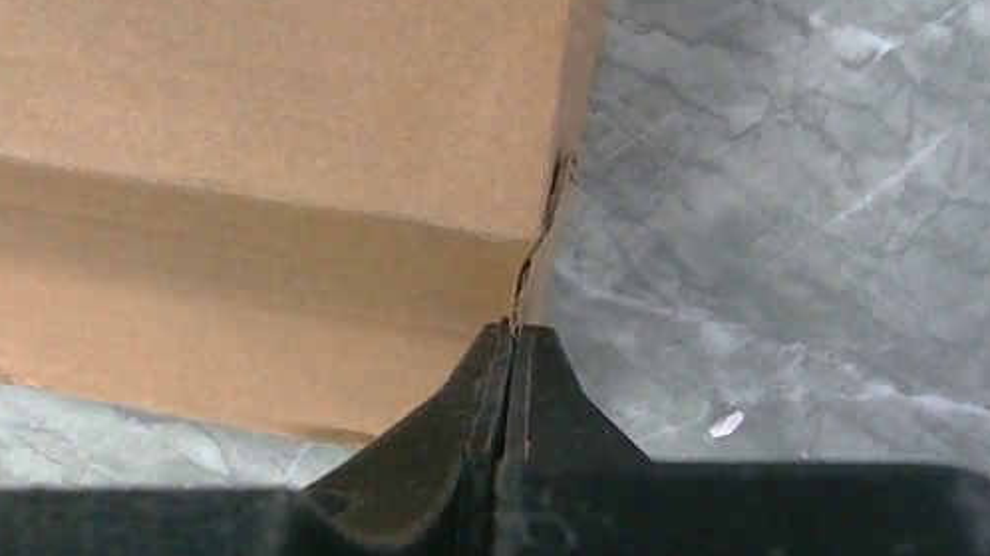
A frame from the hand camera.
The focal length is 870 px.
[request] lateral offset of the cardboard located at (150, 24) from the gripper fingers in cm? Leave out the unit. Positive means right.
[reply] -5.2
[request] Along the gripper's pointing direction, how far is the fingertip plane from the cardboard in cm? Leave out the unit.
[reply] 1.9
